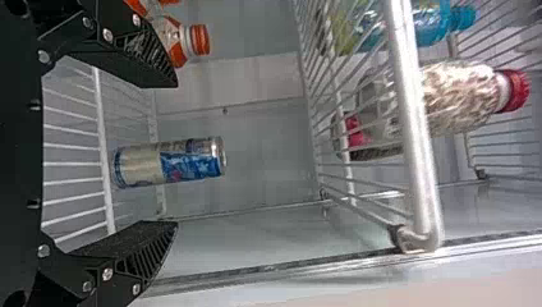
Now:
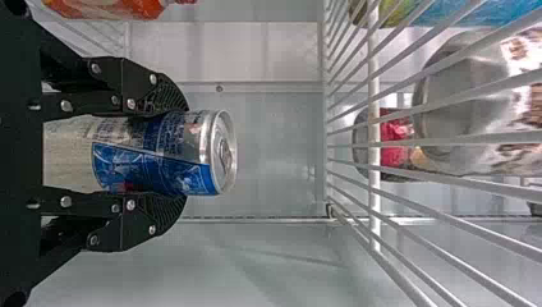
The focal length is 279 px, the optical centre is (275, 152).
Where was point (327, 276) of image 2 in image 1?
[322, 226]
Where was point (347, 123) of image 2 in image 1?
[325, 125]
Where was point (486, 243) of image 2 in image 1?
hidden
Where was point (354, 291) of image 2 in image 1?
[339, 229]
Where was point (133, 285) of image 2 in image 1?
[196, 244]
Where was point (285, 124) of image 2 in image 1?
[281, 132]
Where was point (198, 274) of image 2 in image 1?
[236, 236]
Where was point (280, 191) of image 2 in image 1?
[283, 185]
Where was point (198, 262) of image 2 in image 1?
[233, 232]
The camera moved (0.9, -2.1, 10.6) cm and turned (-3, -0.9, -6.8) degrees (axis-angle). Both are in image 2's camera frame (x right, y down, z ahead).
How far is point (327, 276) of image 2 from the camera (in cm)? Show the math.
Same point in image 1: (322, 226)
Lens distortion: small
Corrected for the turn = (322, 226) rotated by (3, 0.9, 6.8) degrees = (318, 216)
Parallax in y = 216 - 276 = -60 px
Pixels from centre = 216 - 152 = 64 px
Depth = (focal length × move down - pixels from centre × move ahead) / parallax = (279 × (-2.1) - 64 × 10.6) / (-60) = (-585.9 - 678.4) / (-60) = -1264.3 / (-60) = 21.1 cm
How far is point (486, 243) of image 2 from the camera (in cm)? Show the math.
Same point in image 1: hidden, so can't triangulate
Estimated depth ≈ 28.3 cm
